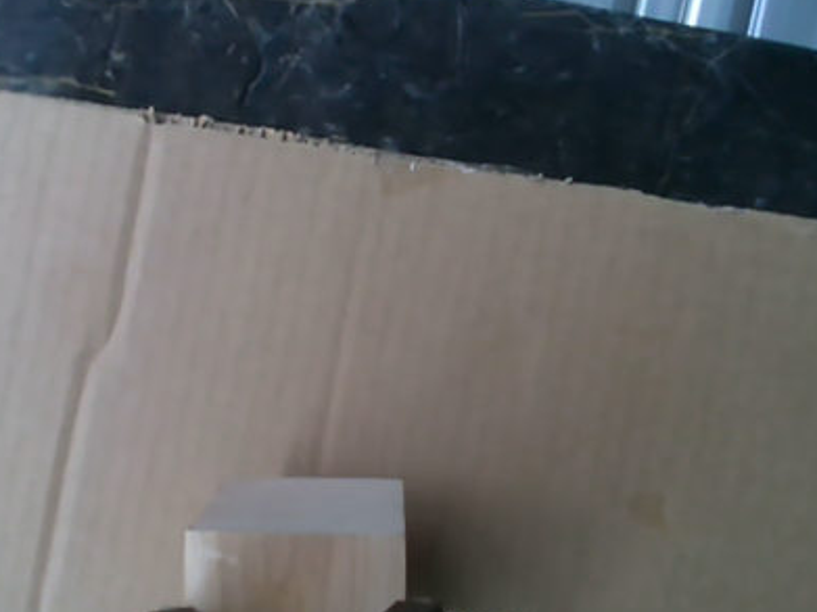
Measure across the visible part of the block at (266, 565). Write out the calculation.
True span ≈ 4.4 cm
Opposite edges: (184, 565), (404, 565)
Apparent span = 404 - 184 = 220 px
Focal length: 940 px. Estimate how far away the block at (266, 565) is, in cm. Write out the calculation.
Distance = focal length × true span / apparent span = 940 × 4.4 / 220 = 18.8 cm
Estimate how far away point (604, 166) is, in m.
0.32
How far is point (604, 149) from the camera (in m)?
0.32
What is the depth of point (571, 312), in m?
0.32
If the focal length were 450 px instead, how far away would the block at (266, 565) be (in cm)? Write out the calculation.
Distance = focal length × true span / apparent span = 450 × 4.4 / 220 = 9.0 cm
